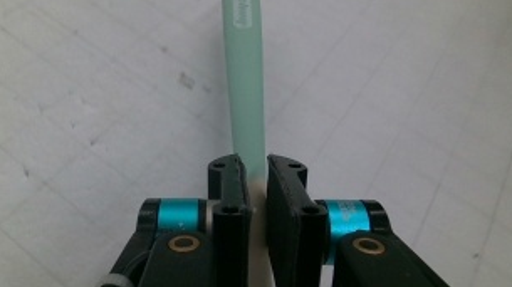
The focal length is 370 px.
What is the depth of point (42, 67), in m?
0.15
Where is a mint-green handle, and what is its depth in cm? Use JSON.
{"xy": [244, 69], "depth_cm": 11.7}
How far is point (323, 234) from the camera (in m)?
0.07
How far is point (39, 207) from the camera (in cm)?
12.5
